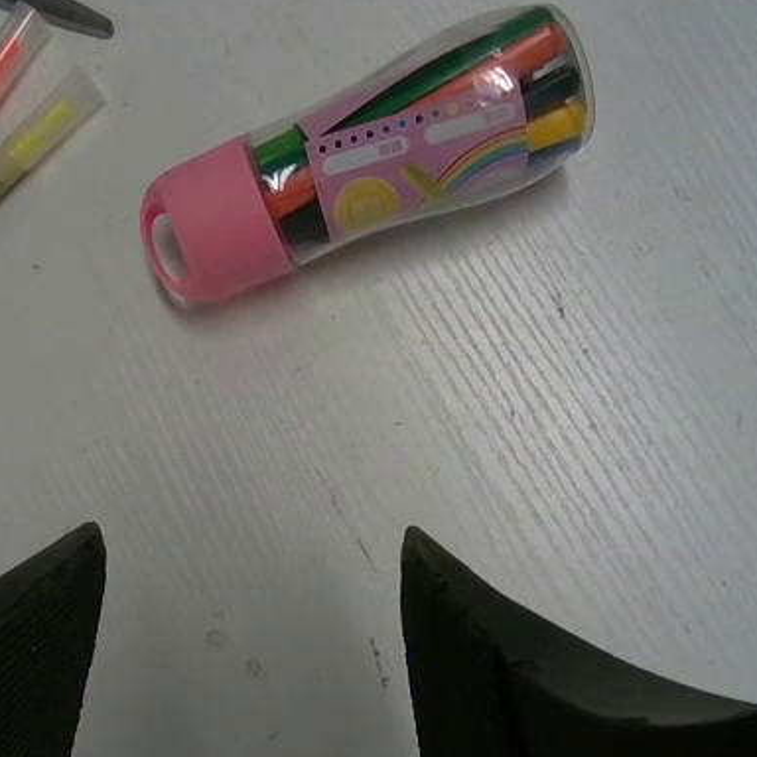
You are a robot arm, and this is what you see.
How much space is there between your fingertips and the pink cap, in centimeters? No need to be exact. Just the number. 11
